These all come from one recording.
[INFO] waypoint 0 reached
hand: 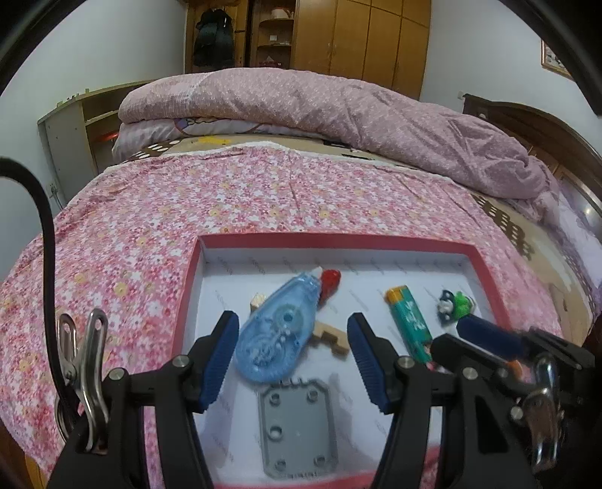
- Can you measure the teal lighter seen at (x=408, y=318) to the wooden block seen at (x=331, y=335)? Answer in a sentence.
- Between the teal lighter seen at (x=408, y=318) and the wooden block seen at (x=331, y=335), the distance is 6.7 cm.
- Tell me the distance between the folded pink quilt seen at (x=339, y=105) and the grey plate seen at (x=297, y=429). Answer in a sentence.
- Taking depth into account, the folded pink quilt seen at (x=339, y=105) and the grey plate seen at (x=297, y=429) are 67.2 cm apart.
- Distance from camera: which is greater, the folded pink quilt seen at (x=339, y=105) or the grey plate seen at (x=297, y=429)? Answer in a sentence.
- Between the folded pink quilt seen at (x=339, y=105) and the grey plate seen at (x=297, y=429), the more distant from the lens is the folded pink quilt.
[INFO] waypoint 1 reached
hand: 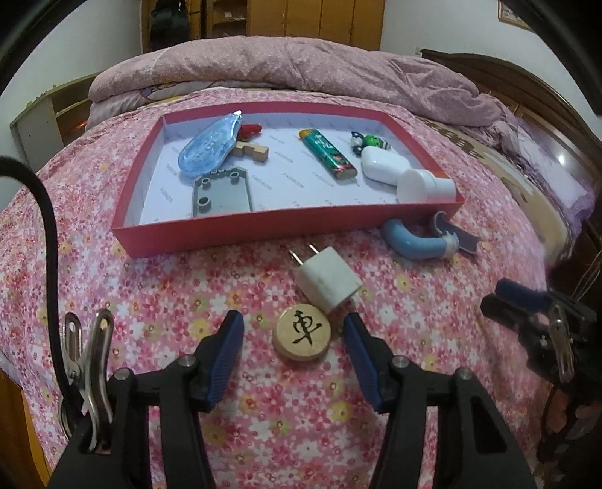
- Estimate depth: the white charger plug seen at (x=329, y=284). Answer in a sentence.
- Along the camera's viewing axis, the white charger plug seen at (x=329, y=284) is 11.6 cm out.
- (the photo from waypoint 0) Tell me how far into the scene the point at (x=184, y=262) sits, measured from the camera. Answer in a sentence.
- Looking through the camera, the point at (x=184, y=262) is about 18.1 cm away.
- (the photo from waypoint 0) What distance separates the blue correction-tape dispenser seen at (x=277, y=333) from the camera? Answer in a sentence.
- The distance from the camera to the blue correction-tape dispenser seen at (x=277, y=333) comes out to 13.7 cm.
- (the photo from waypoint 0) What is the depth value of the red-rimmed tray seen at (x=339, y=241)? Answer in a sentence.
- Judging by eye, the red-rimmed tray seen at (x=339, y=241) is 18.4 cm from the camera.
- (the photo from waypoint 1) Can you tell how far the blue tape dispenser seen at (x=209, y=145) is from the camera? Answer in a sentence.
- Measured from the camera, the blue tape dispenser seen at (x=209, y=145) is 17.5 cm away.
